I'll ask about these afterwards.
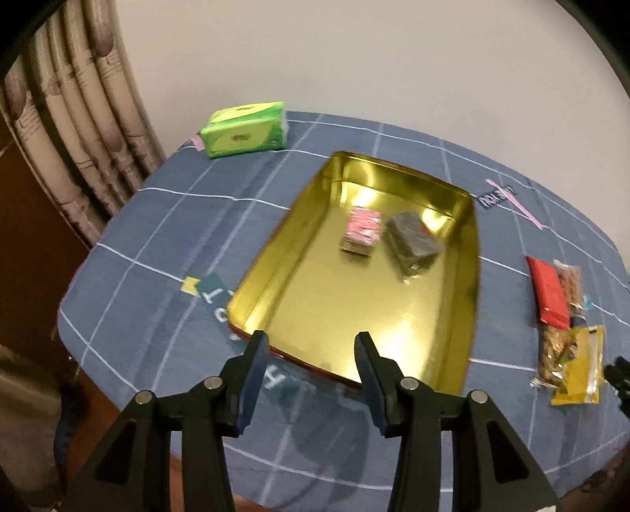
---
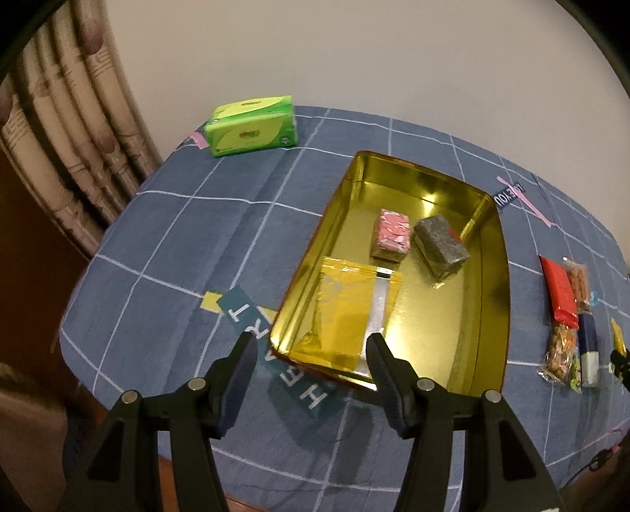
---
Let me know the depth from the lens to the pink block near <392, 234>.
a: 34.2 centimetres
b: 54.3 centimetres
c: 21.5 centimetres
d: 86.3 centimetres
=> c
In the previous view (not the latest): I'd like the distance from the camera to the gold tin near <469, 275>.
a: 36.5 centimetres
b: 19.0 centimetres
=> b
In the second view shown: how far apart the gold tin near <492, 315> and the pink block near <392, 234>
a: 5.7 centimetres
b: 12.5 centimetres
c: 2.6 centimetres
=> b
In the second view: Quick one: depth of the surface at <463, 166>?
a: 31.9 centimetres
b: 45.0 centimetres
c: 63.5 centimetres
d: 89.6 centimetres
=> a
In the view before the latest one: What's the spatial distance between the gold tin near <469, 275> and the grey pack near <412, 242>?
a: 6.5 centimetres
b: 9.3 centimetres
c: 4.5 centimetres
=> a
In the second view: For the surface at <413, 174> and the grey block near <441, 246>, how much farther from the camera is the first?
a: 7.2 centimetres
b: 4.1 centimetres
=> b
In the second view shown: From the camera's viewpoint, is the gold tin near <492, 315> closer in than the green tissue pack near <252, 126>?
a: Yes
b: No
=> a
